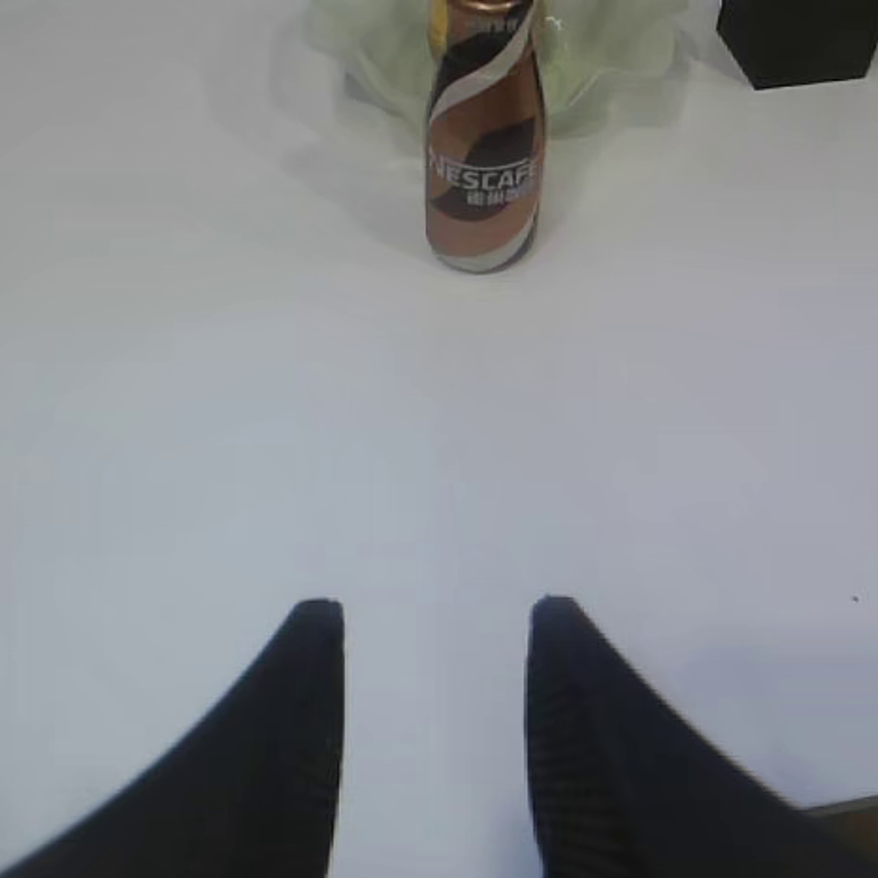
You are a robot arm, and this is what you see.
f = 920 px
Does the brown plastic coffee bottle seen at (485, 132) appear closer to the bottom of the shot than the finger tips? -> no
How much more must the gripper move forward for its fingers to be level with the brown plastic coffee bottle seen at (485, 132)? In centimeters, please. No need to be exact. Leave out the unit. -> 32
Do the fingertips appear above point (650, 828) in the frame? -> yes
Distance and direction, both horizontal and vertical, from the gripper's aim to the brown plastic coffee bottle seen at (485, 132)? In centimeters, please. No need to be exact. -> right by 3, up by 4
